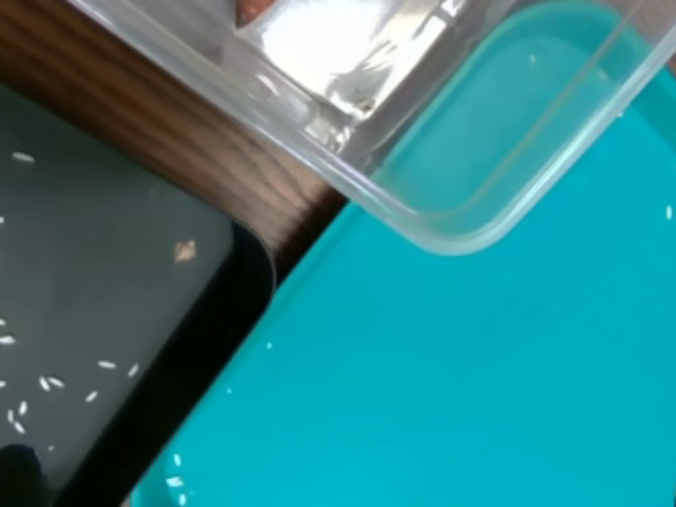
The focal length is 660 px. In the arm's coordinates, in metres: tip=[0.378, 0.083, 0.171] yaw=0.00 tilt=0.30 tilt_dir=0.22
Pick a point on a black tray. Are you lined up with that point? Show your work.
Black tray: at (102, 299)
Going straight down, the gripper lands at: (228, 166)
Offset right in the image ~ -0.052 m
Offset up in the image ~ -0.049 m
Image right, in the arm's axes = (cos(yaw), sin(yaw)) = (cos(0.00), sin(0.00)) = (1.000, 0.000)
Image up, in the arm's axes = (-sin(yaw), cos(yaw)) = (0.000, 1.000)
Move = offset right * image right + offset up * image up = -0.052 * (1.000, 0.000) + (-0.049) * (0.000, 1.000) = (-0.052, -0.049) m
Target = tip + move = (0.378, 0.083) + (-0.052, -0.049) = (0.326, 0.034) m
Distance to move = sqrt((-0.052)**2 + (-0.049)**2) = 0.071 m
Lined up (within 0.02 m)? 0.071 >= 0.02, so no
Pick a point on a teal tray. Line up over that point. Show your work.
Teal tray: at (457, 412)
Going straight down, the gripper lands at: (228, 166)
Offset right in the image ~ 0.104 m
Offset up in the image ~ -0.134 m
Image right, in the arm's axes = (cos(yaw), sin(yaw)) = (cos(0.00), sin(0.00)) = (1.000, 0.000)
Image up, in the arm's axes = (-sin(yaw), cos(yaw)) = (0.000, 1.000)
Move = offset right * image right + offset up * image up = 0.104 * (1.000, 0.000) + (-0.134) * (0.000, 1.000) = (0.104, -0.134) m
Target = tip + move = (0.378, 0.083) + (0.104, -0.134) = (0.482, -0.051) m
Distance to move = sqrt(0.104**2 + (-0.134)**2) = 0.170 m
Already lined up (within 0.02 m)? 0.170 >= 0.02, so no
